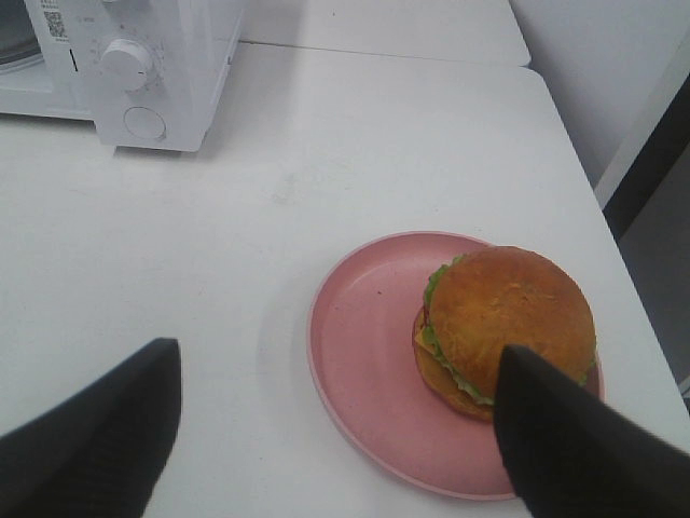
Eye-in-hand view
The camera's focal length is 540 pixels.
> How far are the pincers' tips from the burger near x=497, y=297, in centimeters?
approx. 21.7 cm
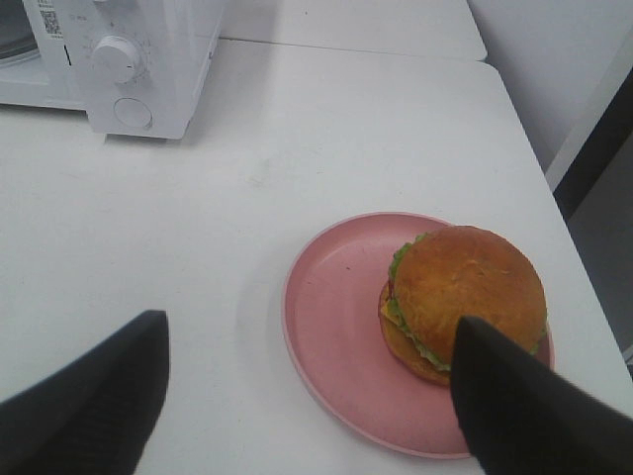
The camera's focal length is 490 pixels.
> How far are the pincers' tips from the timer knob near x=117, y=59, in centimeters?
approx. 39.3 cm
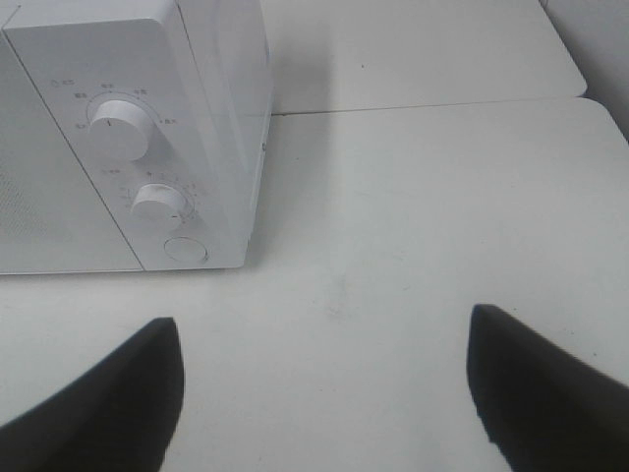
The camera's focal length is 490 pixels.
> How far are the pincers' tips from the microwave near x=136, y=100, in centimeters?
approx. 25.3 cm
